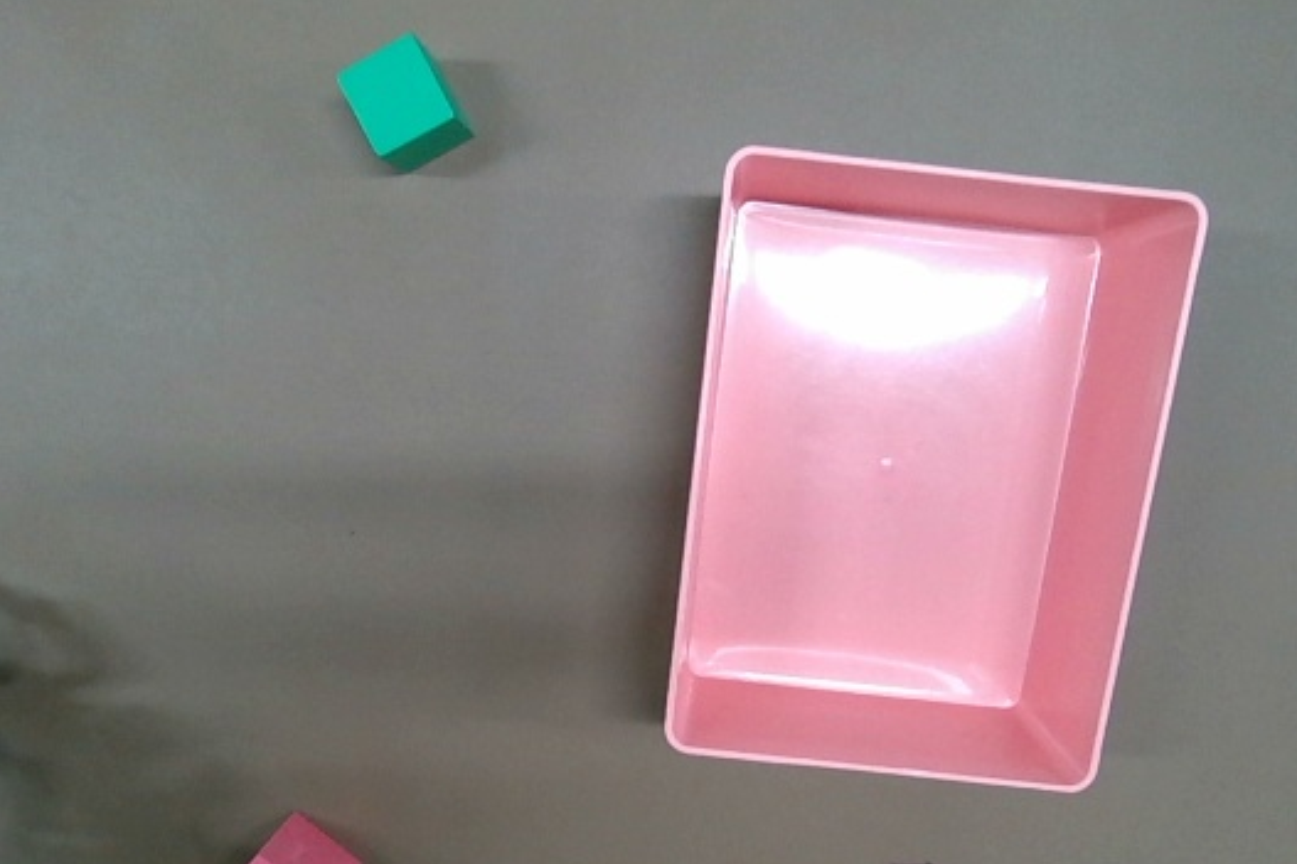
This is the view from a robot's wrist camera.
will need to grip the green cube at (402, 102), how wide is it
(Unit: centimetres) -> 5.5
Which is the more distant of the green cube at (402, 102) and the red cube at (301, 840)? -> red cube
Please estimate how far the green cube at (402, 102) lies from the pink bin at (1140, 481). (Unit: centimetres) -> 45.0
